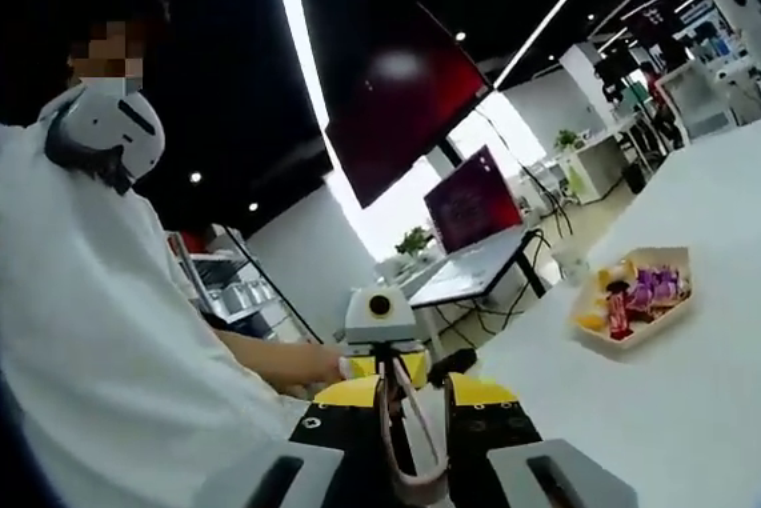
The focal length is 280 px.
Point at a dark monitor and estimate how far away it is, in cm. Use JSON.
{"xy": [471, 204], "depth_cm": 79.6}
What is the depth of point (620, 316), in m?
0.290
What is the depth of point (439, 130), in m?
0.622
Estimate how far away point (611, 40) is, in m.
3.936
